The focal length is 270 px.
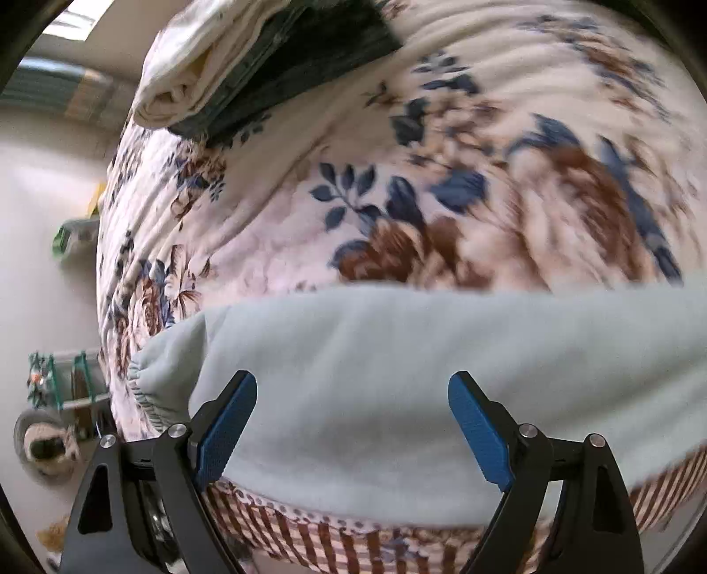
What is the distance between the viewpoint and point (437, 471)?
159mm

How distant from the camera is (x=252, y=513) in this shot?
255 mm

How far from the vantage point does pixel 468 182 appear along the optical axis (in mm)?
178

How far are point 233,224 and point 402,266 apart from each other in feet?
0.588

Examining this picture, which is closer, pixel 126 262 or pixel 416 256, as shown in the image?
pixel 416 256

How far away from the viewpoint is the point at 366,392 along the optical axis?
6.60 inches

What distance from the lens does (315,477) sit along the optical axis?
0.635 feet

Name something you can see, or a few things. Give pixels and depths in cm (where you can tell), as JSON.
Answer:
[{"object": "gathered cuff", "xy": [146, 379]}, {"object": "blanket", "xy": [397, 176], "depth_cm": 19.7}, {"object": "pants", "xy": [397, 366], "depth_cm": 16.3}]

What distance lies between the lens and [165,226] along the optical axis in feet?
1.022

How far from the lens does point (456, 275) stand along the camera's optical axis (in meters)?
0.184

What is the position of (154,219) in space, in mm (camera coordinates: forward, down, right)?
(327, -122, -307)

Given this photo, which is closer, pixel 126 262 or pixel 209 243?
pixel 209 243

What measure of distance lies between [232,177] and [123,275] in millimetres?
336

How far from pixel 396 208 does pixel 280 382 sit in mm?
159

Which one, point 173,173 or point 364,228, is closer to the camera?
point 364,228

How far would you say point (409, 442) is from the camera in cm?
16.6

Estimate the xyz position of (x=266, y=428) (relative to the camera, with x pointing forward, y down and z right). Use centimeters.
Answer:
(20.0, 10.8, -7.1)

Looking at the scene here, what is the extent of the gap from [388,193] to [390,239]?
38 mm
